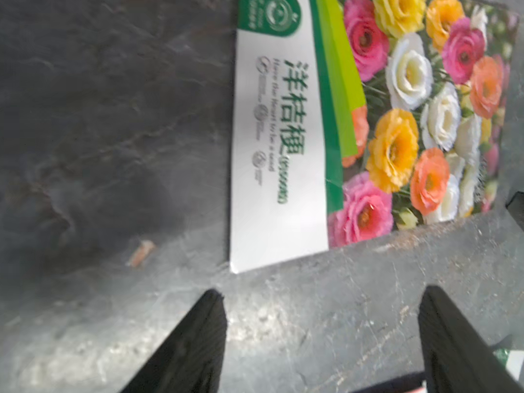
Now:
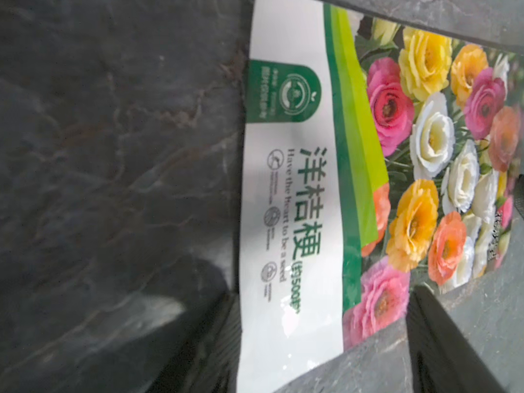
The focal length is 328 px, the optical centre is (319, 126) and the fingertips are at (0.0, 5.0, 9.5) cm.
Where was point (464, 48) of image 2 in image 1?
out of view
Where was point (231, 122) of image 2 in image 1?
[229, 25]
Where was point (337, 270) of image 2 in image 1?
[320, 173]
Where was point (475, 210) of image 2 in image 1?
[458, 151]
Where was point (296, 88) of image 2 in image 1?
[280, 8]
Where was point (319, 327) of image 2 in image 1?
[306, 222]
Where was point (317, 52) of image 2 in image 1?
out of view
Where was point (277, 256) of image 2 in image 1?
[266, 148]
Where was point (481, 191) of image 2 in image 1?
[463, 133]
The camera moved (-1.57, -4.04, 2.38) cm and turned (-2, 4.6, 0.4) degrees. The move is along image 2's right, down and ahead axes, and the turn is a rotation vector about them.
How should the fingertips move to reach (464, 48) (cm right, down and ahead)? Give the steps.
In image 1: out of view, so can't triangulate
Estimated depth ≈ 15.4 cm
Right of the camera ≈ 6.8 cm
Down from the camera ≈ -3.4 cm
Offset = (right, down, depth) − fingertips = (6.8, -3.4, 15.4) − (0.0, 5.0, 9.5) = (6.8, -8.4, 5.9) cm
Between the fingers? no
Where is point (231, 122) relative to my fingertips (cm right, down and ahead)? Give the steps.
In image 1: (229, 25)
Lens distortion: small
Without the rotation = (229, 25) rotated by (2, -4.6, -0.4) degrees = (198, 10)
Shift in y = 10 − 122 = -112 px
Pixels from centre = 10 − 126 = -116 px
Depth = (focal length × move down − pixels from centre × move ahead) / shift = (328 × (-4.04) − (-116) × 2.38) / (-112) = (-1325.12 − (-276.08)) / (-112) = -1049.04 / (-112) = 9.4 cm
Right of the camera = (x − centre x) × depth / focal length = (231 − 319) × 9.4 / 328 = -2.5 cm
Down from the camera = (y − centre y) × depth / focal length = (122 − 126) × 9.4 / 328 = -0.1 cm
Offset = (right, down, depth) − fingertips = (-2.5, -0.1, 9.4) − (0.0, 5.0, 9.5) = (-2.5, -5.1, -0.1) cm
Between the fingers? no
